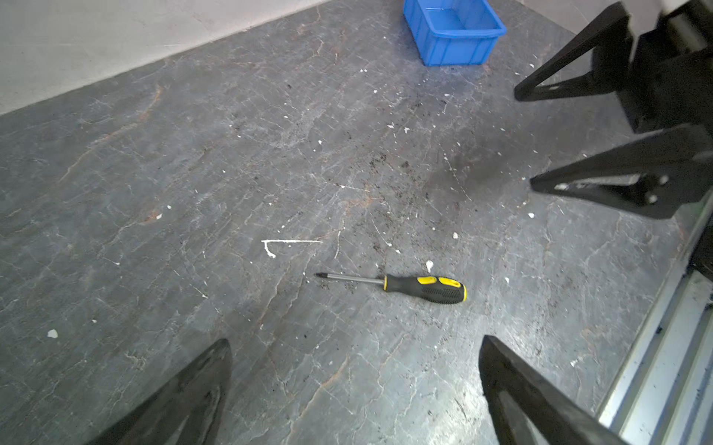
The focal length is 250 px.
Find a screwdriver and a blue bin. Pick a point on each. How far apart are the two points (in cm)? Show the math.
Screwdriver: pixel (439, 289), depth ~ 25.8 cm
Blue bin: pixel (456, 40), depth ~ 42.6 cm
Gap in the image plane ~ 36.0 cm
Depth gap = 42.6 - 25.8 = 16.8 cm
Distance = sqrt(gap in the image plane**2 + depth gap**2) = sqrt(36.0**2 + 16.8**2) = 39.7 cm
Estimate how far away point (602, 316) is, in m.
0.28
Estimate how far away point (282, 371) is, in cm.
23.9
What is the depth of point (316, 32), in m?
0.50
